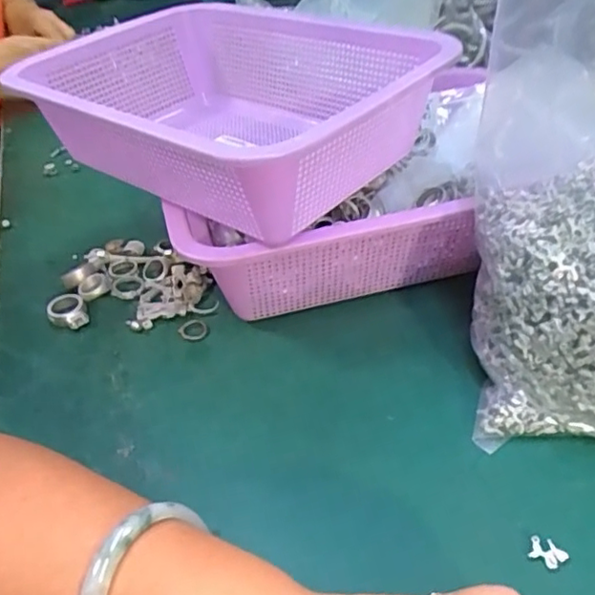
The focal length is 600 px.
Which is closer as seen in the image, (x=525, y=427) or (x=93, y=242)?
(x=525, y=427)

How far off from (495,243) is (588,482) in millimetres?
131

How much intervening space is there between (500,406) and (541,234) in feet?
0.31

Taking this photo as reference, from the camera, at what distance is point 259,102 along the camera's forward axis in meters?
0.49

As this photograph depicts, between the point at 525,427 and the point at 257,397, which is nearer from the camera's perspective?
the point at 525,427

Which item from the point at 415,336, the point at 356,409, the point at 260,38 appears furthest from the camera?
the point at 260,38

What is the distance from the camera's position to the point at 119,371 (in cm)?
38.8

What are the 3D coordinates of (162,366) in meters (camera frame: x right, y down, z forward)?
(-0.088, 0.045, 0.390)

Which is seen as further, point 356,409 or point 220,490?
point 356,409

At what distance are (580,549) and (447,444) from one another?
8.0 centimetres

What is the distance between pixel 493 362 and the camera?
341 millimetres

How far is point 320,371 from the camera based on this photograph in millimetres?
376

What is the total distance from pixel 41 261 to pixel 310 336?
24.2 centimetres

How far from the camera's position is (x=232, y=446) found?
1.112 feet

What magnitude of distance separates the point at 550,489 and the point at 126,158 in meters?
0.30

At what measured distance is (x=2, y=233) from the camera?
20.78 inches

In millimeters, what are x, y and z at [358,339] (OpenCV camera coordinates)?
(41, 28, 400)

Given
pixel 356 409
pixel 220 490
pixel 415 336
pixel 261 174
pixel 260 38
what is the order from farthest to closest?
pixel 260 38 → pixel 415 336 → pixel 356 409 → pixel 220 490 → pixel 261 174

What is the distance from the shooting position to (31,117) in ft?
2.32

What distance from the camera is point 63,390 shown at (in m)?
0.38

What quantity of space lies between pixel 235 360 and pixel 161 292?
0.10 metres

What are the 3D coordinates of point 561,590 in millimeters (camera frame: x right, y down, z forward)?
(116, 129, 266)

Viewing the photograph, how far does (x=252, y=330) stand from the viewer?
0.41 m
